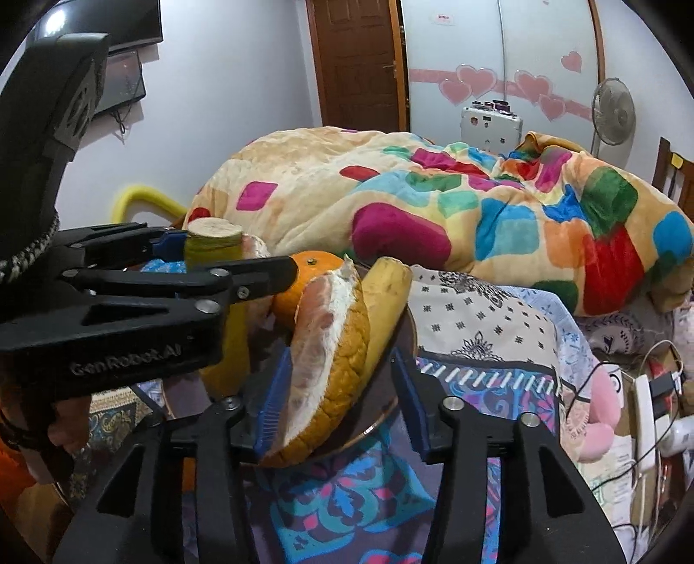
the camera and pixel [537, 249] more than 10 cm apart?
Yes.

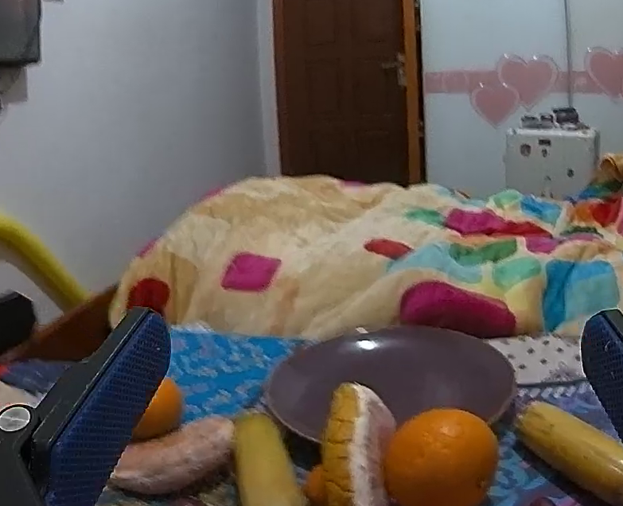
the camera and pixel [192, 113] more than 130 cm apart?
Yes.

